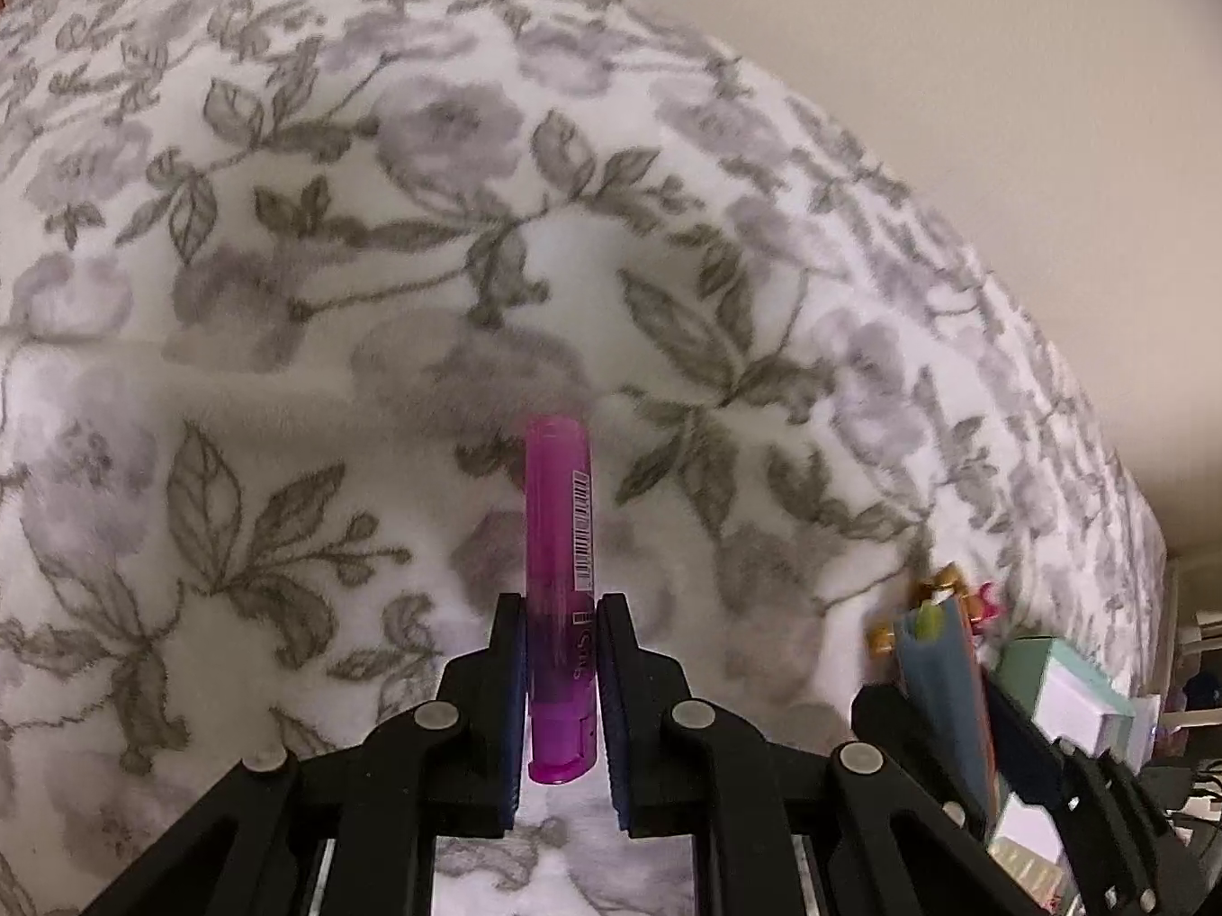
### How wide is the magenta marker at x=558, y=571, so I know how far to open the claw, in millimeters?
14 mm

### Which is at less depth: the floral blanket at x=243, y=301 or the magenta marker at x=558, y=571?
the magenta marker

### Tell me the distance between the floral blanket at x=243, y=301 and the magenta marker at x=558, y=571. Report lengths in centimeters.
13 cm

